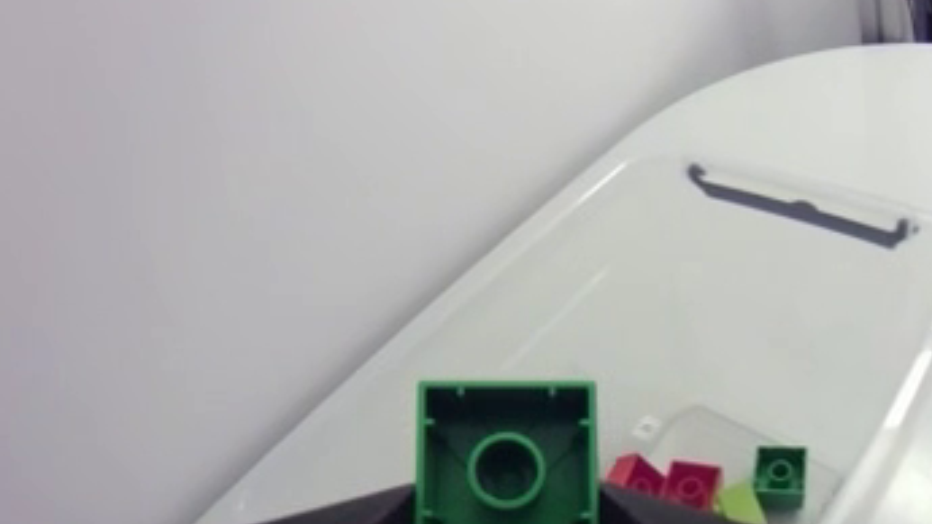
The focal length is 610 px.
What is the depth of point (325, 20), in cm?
43.3
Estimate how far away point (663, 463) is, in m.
0.38
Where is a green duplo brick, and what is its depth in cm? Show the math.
Position in the image: (503, 430)
Opposite edges: (417, 471), (595, 471)
Size in pixels = 595 - 417 = 178 px
Physical size ≈ 3.1 cm
Depth = focal length * physical size / size in pixels = 610 * 3.1 / 178 = 10.6 cm
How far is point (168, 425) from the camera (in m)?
0.45
